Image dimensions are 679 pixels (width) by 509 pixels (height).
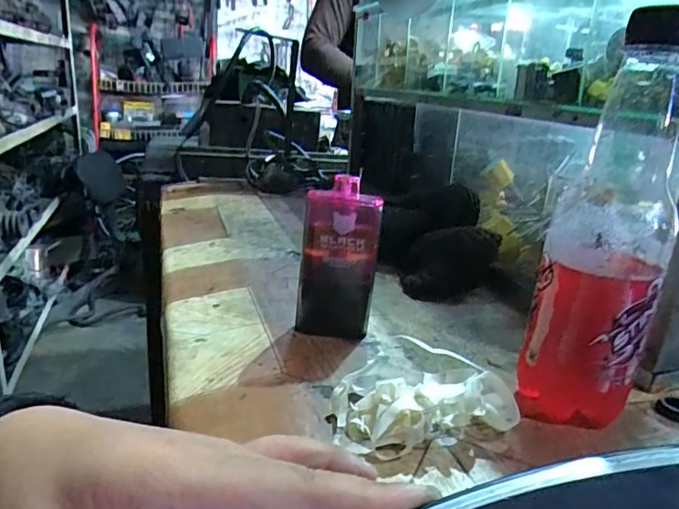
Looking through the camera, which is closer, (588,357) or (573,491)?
(573,491)

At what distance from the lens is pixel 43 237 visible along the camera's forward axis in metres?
2.33

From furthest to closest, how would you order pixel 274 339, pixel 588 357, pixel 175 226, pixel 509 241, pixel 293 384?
pixel 175 226, pixel 509 241, pixel 274 339, pixel 293 384, pixel 588 357

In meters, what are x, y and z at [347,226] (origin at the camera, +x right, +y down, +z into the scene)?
(0.005, -0.017, 0.318)

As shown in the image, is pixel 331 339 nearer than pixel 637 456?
No

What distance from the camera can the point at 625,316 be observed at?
9.58 inches

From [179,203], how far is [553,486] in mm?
597

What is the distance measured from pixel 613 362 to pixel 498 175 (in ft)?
1.13

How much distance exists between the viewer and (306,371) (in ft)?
0.97

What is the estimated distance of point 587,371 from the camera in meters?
0.26

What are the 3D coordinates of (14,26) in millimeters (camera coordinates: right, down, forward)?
(-1053, -737, 1694)

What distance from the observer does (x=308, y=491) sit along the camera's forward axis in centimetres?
15.2

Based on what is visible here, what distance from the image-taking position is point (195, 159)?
2.679 ft

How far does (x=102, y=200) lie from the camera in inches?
99.12

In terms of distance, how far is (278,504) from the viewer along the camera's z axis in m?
0.15

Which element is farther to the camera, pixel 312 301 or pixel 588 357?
pixel 312 301

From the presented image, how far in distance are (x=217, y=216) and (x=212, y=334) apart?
27.4 cm

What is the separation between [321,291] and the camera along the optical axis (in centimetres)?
33.9

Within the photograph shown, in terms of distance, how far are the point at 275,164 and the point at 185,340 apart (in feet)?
1.67

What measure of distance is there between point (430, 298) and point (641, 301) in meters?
0.18

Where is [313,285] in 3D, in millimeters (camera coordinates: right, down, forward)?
(-17, 20, 337)

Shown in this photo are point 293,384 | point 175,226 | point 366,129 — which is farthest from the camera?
point 366,129

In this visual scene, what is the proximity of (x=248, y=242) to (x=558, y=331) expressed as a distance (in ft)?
1.06
